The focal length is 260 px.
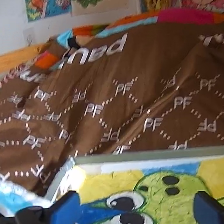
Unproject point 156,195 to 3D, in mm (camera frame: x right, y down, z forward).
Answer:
(59, 111, 333)

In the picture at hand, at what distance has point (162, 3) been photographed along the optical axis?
97.1cm

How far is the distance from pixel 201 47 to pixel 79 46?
506 mm

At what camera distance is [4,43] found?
4.158 feet

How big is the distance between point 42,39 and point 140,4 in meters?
0.50

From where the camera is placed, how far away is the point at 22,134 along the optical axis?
1.462 feet

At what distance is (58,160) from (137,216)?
0.19 meters

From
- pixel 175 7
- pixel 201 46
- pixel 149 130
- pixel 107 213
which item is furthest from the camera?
pixel 175 7

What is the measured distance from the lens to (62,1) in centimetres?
109.4

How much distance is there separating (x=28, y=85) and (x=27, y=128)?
0.25 metres

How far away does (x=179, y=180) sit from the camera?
0.35 metres

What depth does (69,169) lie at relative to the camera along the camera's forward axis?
0.38 metres

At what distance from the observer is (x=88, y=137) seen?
1.510ft

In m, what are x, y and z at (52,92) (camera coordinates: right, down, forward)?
(-0.139, -0.047, 0.594)

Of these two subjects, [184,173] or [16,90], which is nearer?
[184,173]

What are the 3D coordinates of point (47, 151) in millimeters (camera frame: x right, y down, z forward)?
(-112, 65, 432)

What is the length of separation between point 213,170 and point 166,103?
175 millimetres

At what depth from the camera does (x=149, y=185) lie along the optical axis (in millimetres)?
355

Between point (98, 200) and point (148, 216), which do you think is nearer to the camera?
point (148, 216)

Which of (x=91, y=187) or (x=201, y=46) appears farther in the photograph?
(x=201, y=46)

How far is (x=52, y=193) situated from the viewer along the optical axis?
1.066 ft

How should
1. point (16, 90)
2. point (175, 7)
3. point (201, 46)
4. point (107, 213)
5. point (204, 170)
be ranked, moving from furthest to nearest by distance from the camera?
point (175, 7) > point (16, 90) > point (201, 46) > point (204, 170) > point (107, 213)

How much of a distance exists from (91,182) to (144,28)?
17.05 inches
